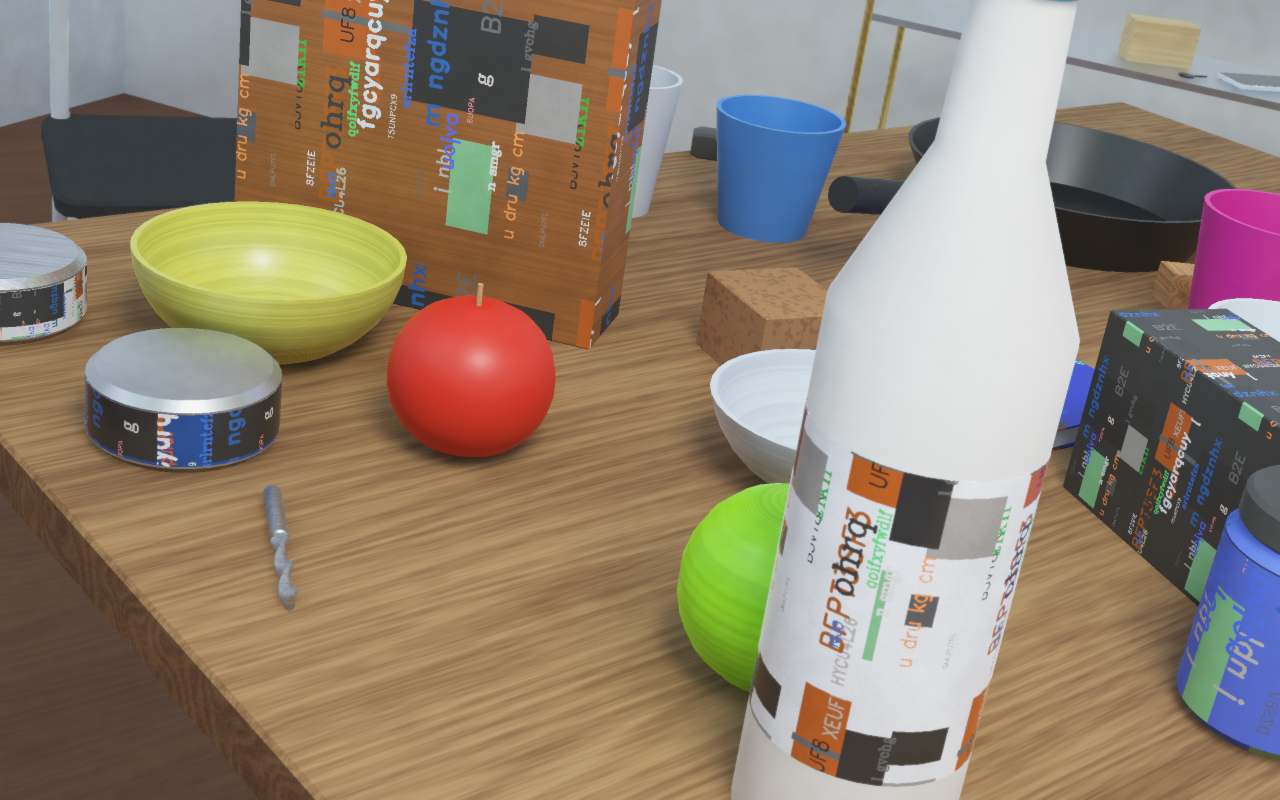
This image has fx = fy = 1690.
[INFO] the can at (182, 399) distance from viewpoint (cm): 72
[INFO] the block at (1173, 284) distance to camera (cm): 109
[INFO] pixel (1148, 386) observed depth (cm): 77
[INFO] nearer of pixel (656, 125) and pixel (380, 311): pixel (380, 311)
